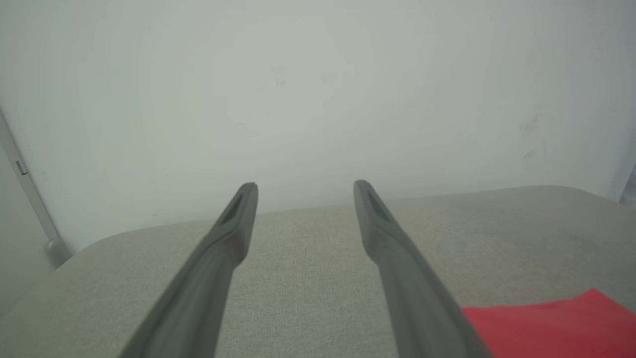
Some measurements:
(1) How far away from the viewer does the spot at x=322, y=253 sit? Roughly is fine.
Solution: The distance from the camera to the spot at x=322, y=253 is 0.36 meters.
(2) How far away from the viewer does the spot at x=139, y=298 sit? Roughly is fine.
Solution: The distance from the camera to the spot at x=139, y=298 is 0.30 meters.
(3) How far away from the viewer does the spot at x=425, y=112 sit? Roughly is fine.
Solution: The distance from the camera to the spot at x=425, y=112 is 0.66 meters.
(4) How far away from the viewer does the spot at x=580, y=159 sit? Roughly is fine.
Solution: The distance from the camera to the spot at x=580, y=159 is 0.78 meters.
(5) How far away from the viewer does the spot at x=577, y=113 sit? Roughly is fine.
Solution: The distance from the camera to the spot at x=577, y=113 is 0.72 meters.
